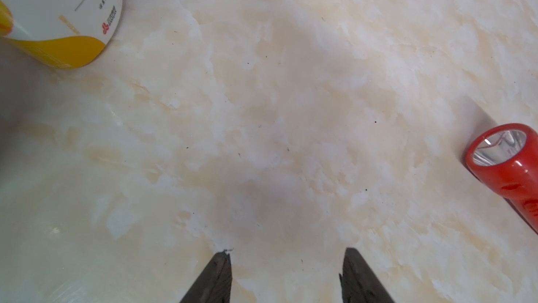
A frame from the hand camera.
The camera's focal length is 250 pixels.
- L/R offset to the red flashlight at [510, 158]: 5.9 inches to the right
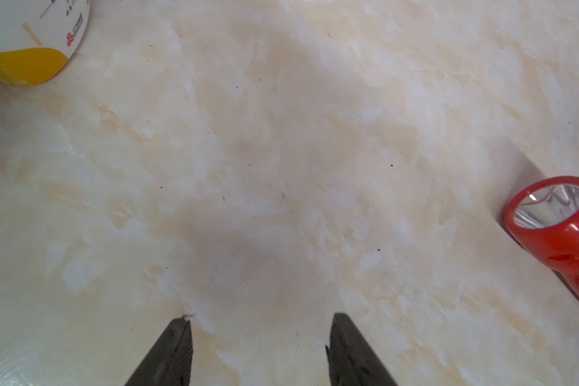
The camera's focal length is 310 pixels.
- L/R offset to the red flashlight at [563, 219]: 6.2 inches to the right
